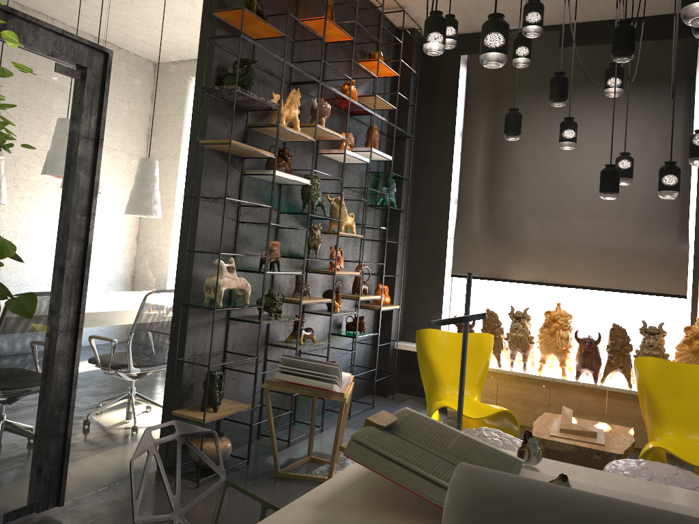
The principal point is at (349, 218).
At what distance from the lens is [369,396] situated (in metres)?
6.26

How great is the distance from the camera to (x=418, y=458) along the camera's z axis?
1.51 m

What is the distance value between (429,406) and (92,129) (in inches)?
128

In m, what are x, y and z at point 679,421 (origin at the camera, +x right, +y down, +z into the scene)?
(2.27, 1.40, 4.15)

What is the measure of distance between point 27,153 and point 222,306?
1.44m

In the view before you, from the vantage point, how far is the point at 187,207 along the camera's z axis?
3843 millimetres

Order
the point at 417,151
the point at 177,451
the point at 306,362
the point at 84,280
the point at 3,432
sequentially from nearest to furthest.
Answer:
1. the point at 177,451
2. the point at 3,432
3. the point at 84,280
4. the point at 306,362
5. the point at 417,151

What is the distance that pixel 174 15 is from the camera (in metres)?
3.67

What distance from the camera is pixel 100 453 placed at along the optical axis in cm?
332

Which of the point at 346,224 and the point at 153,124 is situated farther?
the point at 346,224

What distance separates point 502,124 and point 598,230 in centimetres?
143

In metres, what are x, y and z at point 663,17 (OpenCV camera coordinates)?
(2.95, -1.89, 5.68)

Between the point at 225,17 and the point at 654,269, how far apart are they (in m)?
4.32

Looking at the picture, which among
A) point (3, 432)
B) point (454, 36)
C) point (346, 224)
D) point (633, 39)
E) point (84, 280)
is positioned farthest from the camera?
point (346, 224)

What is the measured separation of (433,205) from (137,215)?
3.73 metres

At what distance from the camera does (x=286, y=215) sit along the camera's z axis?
4.75 metres

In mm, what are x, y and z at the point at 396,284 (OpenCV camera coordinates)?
(501, 704, 6376)

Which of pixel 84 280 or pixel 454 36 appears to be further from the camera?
pixel 454 36

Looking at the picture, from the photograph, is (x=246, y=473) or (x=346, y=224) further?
(x=346, y=224)

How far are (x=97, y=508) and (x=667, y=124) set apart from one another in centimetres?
546

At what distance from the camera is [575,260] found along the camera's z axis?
5832 millimetres

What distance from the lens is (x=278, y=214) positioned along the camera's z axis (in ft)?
15.2

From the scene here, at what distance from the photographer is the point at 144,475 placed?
6.19ft
